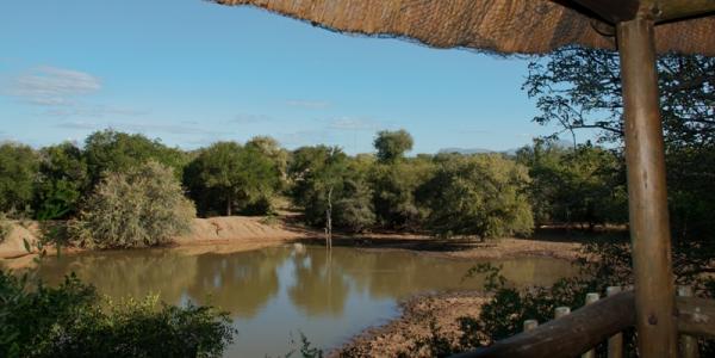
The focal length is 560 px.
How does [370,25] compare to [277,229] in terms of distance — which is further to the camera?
[277,229]

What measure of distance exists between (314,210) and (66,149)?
41.4ft

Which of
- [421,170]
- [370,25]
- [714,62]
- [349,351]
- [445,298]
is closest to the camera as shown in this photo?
[370,25]

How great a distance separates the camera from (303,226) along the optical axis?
99.9 ft

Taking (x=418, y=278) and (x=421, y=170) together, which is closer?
(x=418, y=278)

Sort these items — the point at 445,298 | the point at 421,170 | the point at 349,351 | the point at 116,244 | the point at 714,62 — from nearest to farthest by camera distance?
the point at 714,62 < the point at 349,351 < the point at 445,298 < the point at 116,244 < the point at 421,170

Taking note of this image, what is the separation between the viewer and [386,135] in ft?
136

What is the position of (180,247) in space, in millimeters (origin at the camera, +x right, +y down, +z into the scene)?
(-7947, 3077, 25188)

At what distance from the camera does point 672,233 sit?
425cm

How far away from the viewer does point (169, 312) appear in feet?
23.3

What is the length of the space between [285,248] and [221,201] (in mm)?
7705

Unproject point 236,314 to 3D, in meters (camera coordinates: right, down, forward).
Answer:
(-2.93, 3.28, 13.59)

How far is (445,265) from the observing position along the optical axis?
20562 mm

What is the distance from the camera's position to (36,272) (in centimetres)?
215

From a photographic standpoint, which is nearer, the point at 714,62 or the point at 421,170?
the point at 714,62

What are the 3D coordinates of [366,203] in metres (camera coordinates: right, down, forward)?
(0.45, 1.24, 28.38)

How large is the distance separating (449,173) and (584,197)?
20646mm

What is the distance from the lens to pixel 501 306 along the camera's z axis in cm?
495

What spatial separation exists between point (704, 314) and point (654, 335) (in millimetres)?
244

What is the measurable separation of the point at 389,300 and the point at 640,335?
14121 millimetres

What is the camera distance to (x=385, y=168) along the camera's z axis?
29281 millimetres

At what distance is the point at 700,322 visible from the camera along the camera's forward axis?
72.1 inches

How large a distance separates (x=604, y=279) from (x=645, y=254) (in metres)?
3.17
